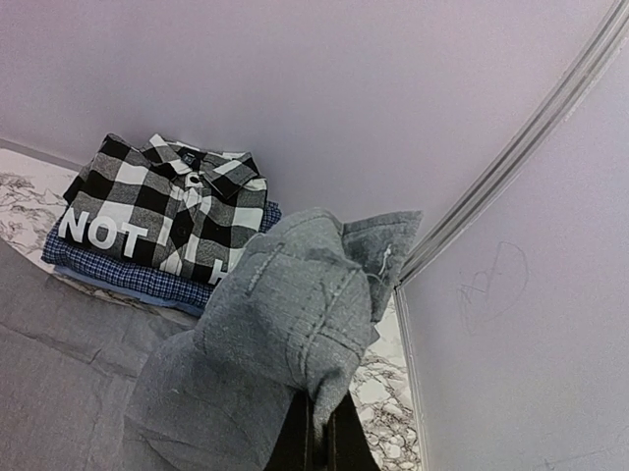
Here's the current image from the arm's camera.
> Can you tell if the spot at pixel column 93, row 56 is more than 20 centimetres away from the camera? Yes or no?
yes
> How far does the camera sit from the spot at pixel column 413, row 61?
41.0 centimetres
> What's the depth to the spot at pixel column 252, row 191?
45.0 centimetres
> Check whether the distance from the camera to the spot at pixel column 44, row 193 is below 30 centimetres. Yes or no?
no
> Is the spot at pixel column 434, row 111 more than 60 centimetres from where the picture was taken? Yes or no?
no
